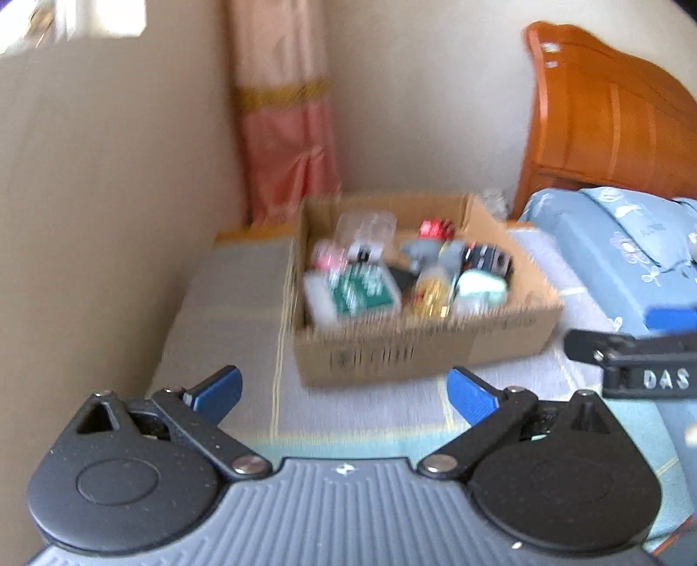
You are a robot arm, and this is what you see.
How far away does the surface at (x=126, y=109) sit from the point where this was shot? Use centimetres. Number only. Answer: 28.8
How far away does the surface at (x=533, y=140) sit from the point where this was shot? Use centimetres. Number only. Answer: 85.8
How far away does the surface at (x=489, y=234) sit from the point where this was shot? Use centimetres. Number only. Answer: 39.6
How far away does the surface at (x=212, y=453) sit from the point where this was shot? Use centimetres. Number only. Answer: 6.3
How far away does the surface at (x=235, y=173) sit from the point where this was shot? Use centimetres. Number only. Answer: 73.2
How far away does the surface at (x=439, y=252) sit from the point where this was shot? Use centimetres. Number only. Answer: 35.1
